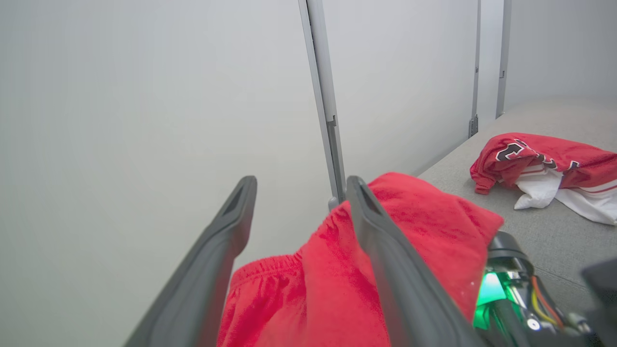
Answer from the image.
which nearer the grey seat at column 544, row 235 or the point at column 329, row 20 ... grey seat at column 544, row 235
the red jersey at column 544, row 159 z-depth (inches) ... 14.5
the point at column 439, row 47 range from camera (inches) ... 40.0
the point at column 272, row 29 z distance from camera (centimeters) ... 54.9
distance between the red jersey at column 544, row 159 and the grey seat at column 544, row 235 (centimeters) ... 12.3
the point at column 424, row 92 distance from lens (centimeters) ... 101.9
